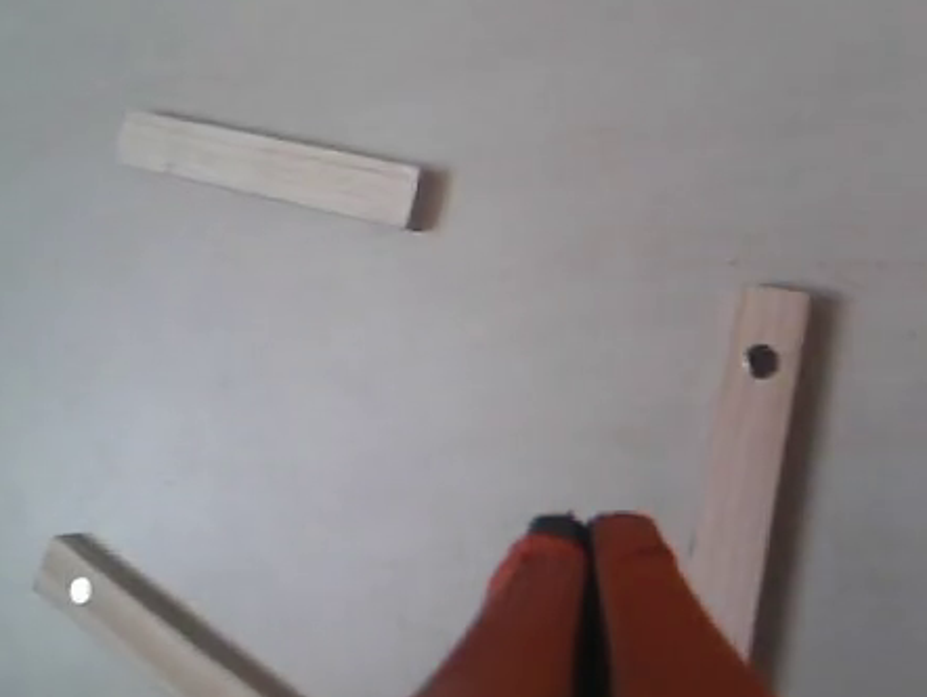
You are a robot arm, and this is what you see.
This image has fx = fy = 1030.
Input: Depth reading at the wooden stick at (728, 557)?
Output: approx. 25.1 cm
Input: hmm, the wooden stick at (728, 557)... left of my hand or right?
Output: right
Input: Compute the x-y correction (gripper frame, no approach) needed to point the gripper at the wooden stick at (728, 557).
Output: 3.4 cm right, 7.1 cm down
